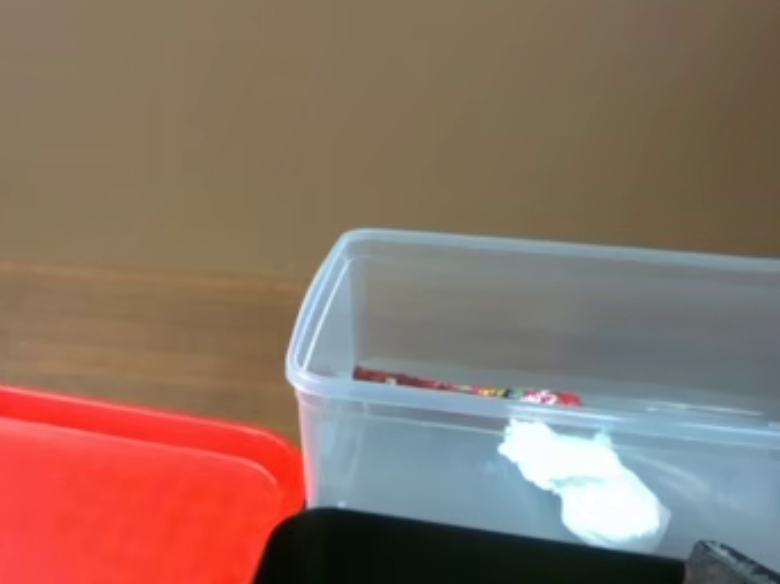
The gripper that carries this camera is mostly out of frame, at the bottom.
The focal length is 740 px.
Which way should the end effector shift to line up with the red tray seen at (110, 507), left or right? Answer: left
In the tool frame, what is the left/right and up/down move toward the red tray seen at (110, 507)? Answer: 4.3 inches left, 7.0 inches down
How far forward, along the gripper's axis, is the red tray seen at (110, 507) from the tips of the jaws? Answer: 8.9 inches
